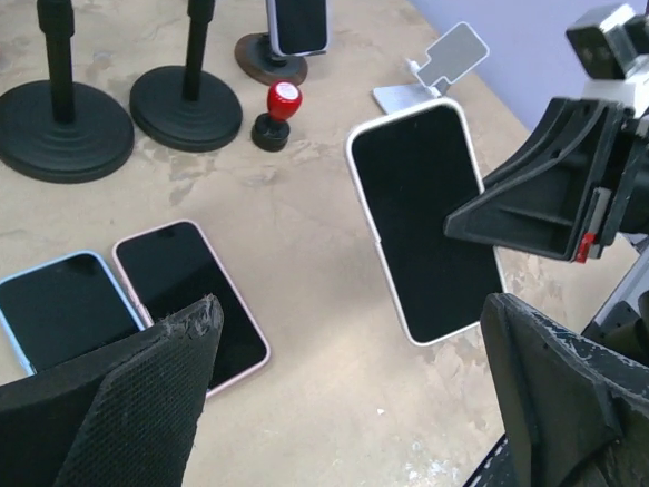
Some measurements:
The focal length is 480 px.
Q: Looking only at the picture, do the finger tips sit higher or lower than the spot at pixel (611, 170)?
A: Lower
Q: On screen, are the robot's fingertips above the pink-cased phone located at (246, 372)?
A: Yes
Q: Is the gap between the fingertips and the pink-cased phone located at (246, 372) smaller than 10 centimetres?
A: No
